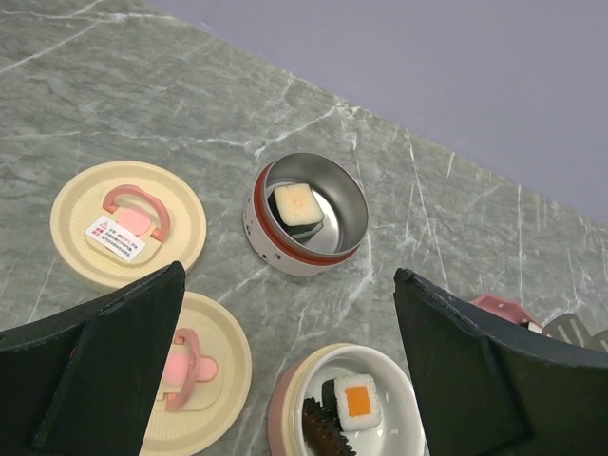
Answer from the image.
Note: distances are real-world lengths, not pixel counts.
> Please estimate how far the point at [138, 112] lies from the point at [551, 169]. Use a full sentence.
The vector from the point at [138, 112] to the point at [551, 169] has a length of 63.0 centimeters.
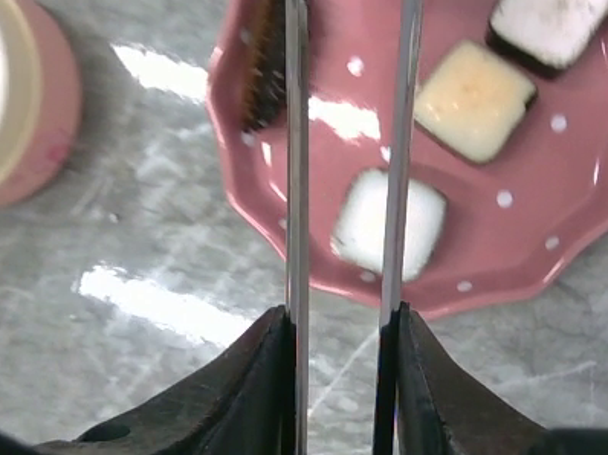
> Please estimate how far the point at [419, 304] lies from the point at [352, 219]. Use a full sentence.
The vector from the point at [419, 304] to the point at [352, 219] has a length of 5.0 centimeters.
